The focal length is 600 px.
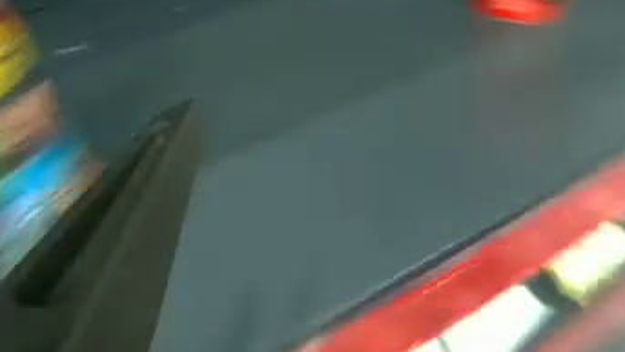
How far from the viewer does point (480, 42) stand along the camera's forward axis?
0.444 metres

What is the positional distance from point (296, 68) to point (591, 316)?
1.758ft

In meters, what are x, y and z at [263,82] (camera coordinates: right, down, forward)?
(-0.034, -0.067, 0.436)

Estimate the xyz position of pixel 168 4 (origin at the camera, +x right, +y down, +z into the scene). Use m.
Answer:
(-0.108, -0.130, 0.467)

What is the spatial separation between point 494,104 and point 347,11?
0.149 meters

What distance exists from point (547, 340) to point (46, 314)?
2.410 ft

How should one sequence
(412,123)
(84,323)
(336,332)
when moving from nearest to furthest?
(84,323), (336,332), (412,123)

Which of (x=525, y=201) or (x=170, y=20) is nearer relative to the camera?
(x=525, y=201)

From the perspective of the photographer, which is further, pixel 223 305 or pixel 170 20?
pixel 170 20

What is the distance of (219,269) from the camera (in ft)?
1.139

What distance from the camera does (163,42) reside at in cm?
47.3

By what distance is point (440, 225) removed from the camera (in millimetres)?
349

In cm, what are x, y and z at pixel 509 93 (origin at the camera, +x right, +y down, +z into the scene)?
(14.0, -5.8, 40.9)

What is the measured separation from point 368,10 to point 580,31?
0.555ft

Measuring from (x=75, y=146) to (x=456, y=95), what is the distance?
0.843 feet

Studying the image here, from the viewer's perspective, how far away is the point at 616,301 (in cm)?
74.6

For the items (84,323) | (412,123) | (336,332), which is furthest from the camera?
(412,123)

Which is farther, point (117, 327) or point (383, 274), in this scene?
point (383, 274)

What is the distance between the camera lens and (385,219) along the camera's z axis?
0.356 m

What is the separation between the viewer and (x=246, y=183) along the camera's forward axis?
15.07 inches

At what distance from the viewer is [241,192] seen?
37.9 cm

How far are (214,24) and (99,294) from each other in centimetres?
42.2

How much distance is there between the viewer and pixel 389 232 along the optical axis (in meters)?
0.351
